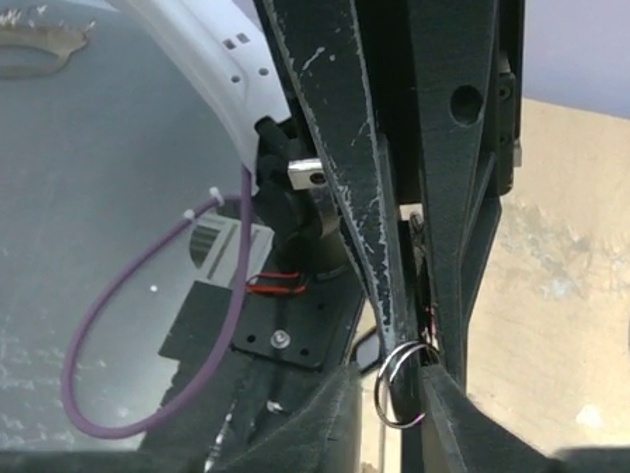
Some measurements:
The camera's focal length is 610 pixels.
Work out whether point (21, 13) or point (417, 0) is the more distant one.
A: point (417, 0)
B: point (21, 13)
B

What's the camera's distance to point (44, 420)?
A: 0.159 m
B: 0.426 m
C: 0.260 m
B

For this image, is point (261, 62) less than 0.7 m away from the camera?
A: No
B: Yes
B

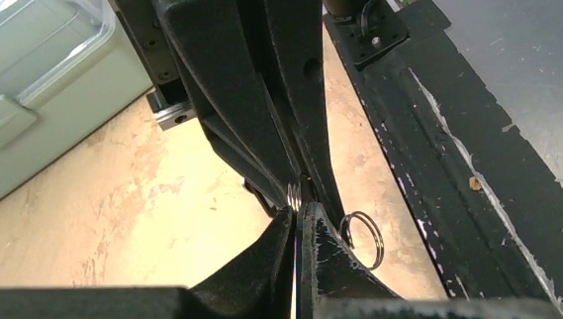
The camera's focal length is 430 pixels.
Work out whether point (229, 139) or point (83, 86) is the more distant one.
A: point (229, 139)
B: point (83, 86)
B

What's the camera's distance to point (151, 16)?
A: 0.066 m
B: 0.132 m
B

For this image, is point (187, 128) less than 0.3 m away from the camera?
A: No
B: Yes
A

